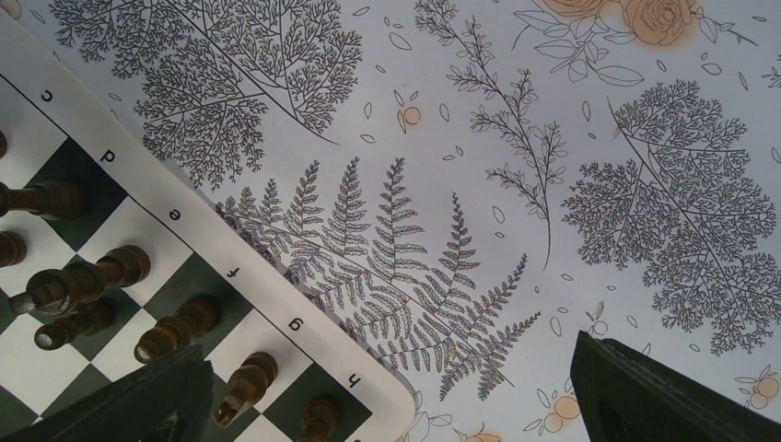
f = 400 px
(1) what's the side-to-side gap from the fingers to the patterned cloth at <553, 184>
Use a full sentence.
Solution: The TCP must translate sideways to align with the patterned cloth at <553, 184>, by 0.068 m to the right.
